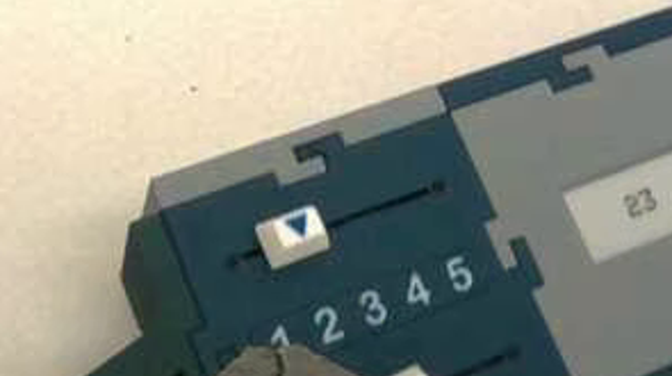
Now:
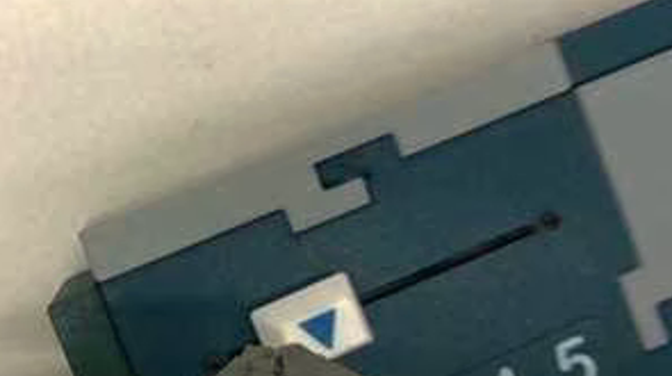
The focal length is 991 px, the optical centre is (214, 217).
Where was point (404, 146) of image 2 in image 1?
[347, 140]
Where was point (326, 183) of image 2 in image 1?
[300, 159]
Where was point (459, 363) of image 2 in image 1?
[386, 268]
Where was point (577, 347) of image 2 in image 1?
[460, 264]
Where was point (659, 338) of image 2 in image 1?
[511, 262]
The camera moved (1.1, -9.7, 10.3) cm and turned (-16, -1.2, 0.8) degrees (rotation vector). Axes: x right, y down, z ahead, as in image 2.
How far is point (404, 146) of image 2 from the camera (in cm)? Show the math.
Match in image 1: (347, 140)
Lens distortion: small
With the camera's turn undone = (347, 140) rotated by (16, 1.2, -0.8) degrees = (374, -155)
Disparity in y = -155 - 146 = -301 px
Pixels from centre = -155 - 217 = -372 px
Depth = (focal length × move down - pixels from centre × move ahead) / disparity = (991 × (-9.7) - (-372) × 10.3) / (-301) = (-9612.7 - (-3831.6)) / (-301) = -5781.1 / (-301) = 19.2 cm
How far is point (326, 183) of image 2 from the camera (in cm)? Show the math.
Match in image 1: (300, 159)
Lens distortion: small
With the camera's turn undone = (300, 159) rotated by (16, 1.2, -0.8) degrees = (324, -133)
Disparity in y = -133 - 183 = -316 px
Pixels from centre = -133 - 217 = -350 px
Depth = (focal length × move down - pixels from centre × move ahead) / disparity = (991 × (-9.7) - (-350) × 10.3) / (-316) = (-9612.7 - (-3605)) / (-316) = -6007.7 / (-316) = 19.0 cm
